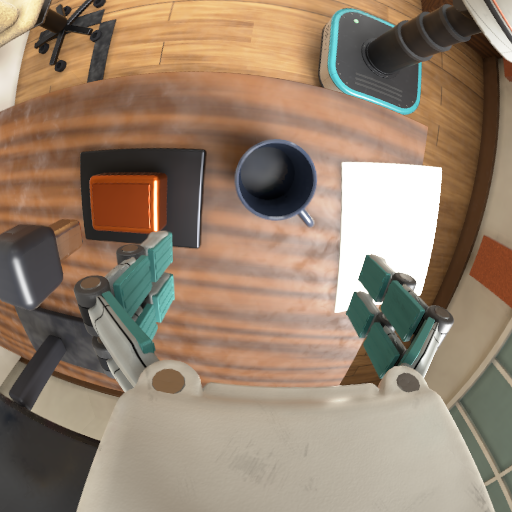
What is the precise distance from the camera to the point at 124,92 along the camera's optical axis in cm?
26.1

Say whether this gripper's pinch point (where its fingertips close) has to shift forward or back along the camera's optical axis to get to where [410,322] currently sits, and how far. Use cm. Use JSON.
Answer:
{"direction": "back", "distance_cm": 5.8}

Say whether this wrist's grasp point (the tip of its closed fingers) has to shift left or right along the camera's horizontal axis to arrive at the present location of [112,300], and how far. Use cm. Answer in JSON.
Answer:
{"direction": "left", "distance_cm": 5.6}

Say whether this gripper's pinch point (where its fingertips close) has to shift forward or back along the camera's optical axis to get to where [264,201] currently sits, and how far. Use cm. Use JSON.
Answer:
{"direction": "forward", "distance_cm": 18.4}

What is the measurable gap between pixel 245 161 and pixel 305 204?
0.119 meters

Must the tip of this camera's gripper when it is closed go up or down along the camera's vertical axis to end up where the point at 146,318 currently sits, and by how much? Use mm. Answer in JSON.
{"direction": "down", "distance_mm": 17}

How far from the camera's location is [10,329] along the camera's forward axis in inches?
17.47

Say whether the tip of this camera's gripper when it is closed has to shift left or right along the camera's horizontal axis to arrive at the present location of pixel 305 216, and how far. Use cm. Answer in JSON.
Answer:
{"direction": "right", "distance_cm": 5.1}

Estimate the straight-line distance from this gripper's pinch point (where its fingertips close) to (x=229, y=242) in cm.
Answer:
23.4

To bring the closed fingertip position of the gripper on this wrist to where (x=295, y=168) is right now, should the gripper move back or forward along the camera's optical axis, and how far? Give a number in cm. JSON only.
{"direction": "forward", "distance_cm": 17.0}

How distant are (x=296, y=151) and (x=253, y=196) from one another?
10.6 centimetres

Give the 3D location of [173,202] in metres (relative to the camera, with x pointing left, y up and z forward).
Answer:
(0.119, 0.077, 0.324)

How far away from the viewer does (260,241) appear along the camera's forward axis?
0.376m

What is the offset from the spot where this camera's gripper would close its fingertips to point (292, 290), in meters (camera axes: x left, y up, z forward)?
(-0.058, -0.048, 0.270)

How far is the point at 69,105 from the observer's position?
0.253 meters

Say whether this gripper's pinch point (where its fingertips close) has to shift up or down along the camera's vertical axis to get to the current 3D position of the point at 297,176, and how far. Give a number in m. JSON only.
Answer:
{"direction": "up", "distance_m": 0.124}

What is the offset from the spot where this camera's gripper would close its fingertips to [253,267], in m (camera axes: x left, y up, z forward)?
(0.012, -0.006, 0.246)

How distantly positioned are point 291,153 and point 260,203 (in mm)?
78

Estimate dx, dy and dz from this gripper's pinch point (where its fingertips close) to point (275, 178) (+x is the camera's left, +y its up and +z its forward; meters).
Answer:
(-0.021, 0.125, 0.182)

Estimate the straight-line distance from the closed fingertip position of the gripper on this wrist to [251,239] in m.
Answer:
0.230
